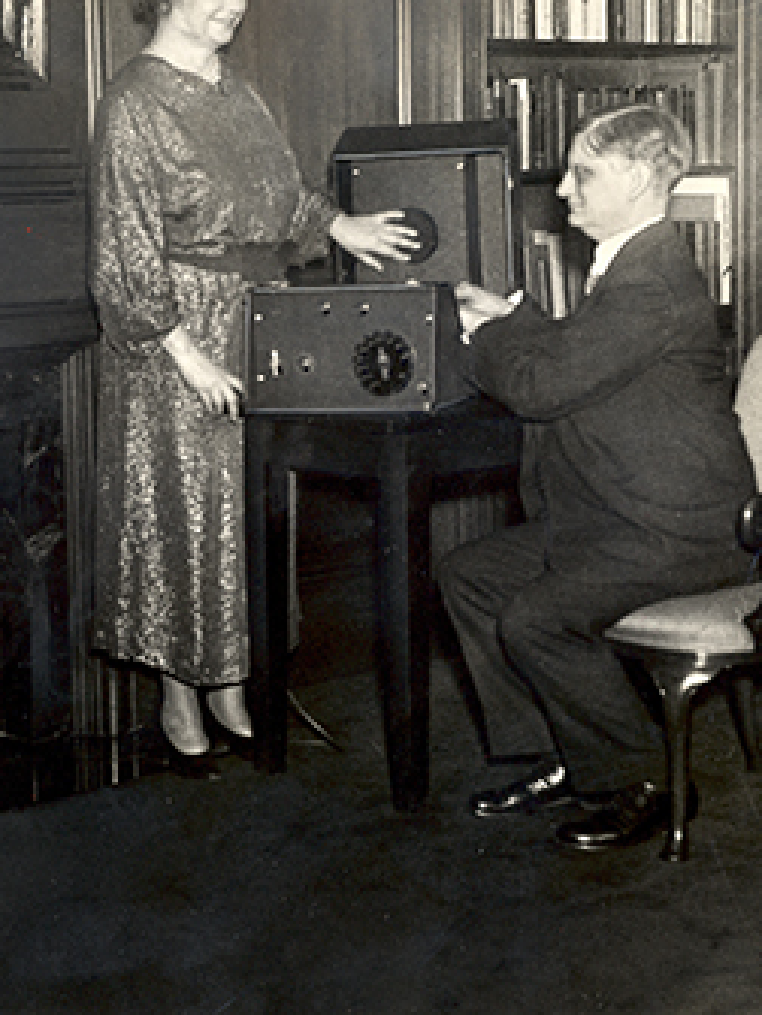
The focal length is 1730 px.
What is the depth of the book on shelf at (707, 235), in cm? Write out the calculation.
Edges: (719, 169), (719, 306)
Physical span ≈ 39.9 cm
Span in the image = 306 - 169 = 137 px
Depth = focal length × physical span / span in the image = 1730 × 39.9 / 137 = 503.8 cm
